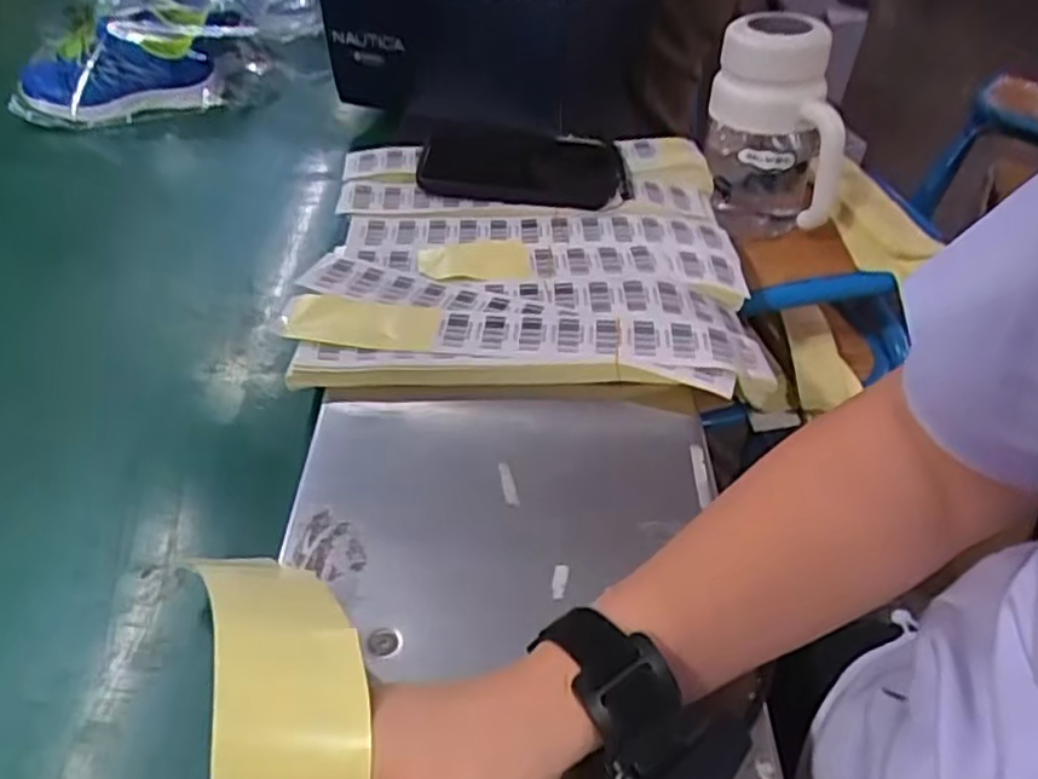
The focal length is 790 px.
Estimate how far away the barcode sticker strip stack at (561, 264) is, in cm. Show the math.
Opposite edges: (286, 335), (768, 357)
Actual size ~ 39.3 cm
Apparent size = sqrt((768 - 286)**2 + (357 - 335)**2) = 483 px
Distance from the camera = focal length * actual size / apparent size = 790 * 39.3 / 483 = 64.3 cm
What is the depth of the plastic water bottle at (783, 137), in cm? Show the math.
Opposite edges: (773, 11), (773, 235)
Actual size ~ 20.5 cm
Apparent size = 235 - 11 = 224 px
Distance from the camera = focal length * actual size / apparent size = 790 * 20.5 / 224 = 72.3 cm
